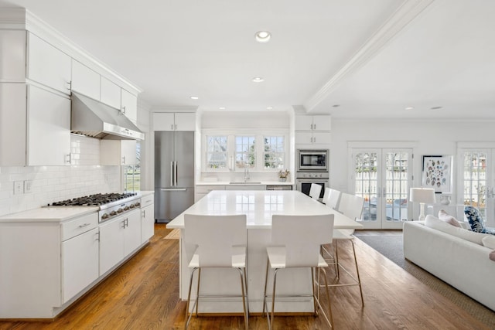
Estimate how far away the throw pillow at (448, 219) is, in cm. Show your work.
Endpoints: (438, 211), (461, 227)
Actual size ~ 34.8 cm
Size in the image = sqrt((461 - 438)**2 + (227 - 211)**2) = 28 px
Focal length ~ 240 px
Depth = focal length * actual size / size in the image = 240 * 34.8 / 28 = 298.3 cm
